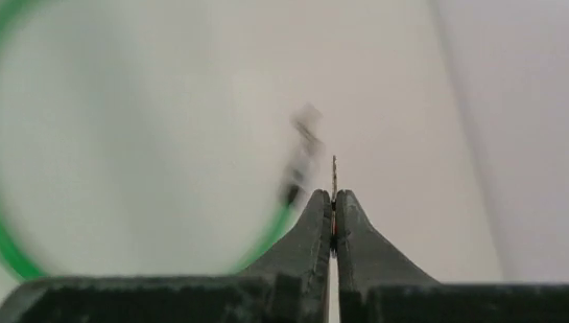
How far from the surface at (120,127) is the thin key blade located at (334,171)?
~24.0 cm.
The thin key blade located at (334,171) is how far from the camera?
~51.5 cm.
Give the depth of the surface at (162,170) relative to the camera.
~38.6 cm.
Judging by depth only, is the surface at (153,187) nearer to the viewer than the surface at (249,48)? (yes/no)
Yes.
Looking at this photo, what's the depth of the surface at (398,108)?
~61.6 cm.
